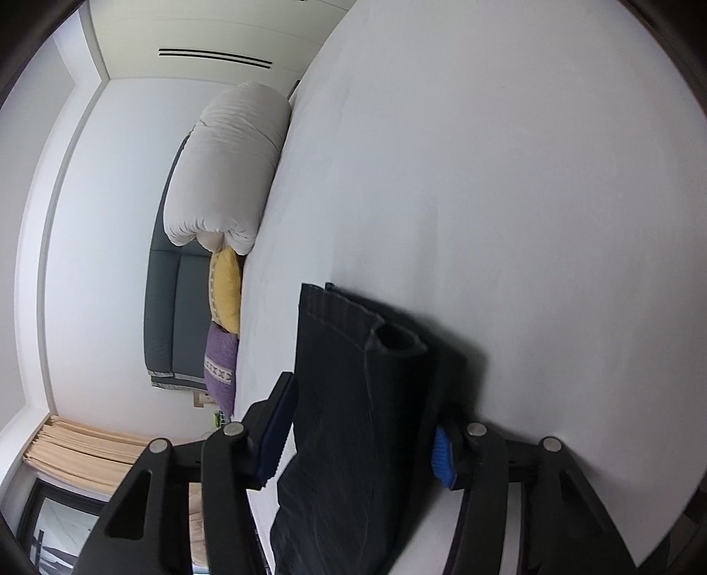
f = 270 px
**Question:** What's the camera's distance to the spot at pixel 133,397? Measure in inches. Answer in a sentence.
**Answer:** It's about 61.6 inches away.

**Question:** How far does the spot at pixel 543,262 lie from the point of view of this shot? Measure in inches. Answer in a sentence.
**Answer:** It's roughly 3.8 inches from the lens.

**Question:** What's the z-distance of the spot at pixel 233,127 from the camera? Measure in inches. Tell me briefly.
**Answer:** Close to 27.9 inches.

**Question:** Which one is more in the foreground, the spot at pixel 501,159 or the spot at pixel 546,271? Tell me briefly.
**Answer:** The spot at pixel 546,271, I think.

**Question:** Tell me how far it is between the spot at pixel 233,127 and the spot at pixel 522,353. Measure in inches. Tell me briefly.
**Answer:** Around 39.1 inches, point to point.

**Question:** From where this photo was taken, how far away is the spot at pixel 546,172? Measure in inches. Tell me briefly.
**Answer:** Around 3.7 inches.

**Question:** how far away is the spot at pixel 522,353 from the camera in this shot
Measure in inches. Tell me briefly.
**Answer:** 4.0 inches, roughly.

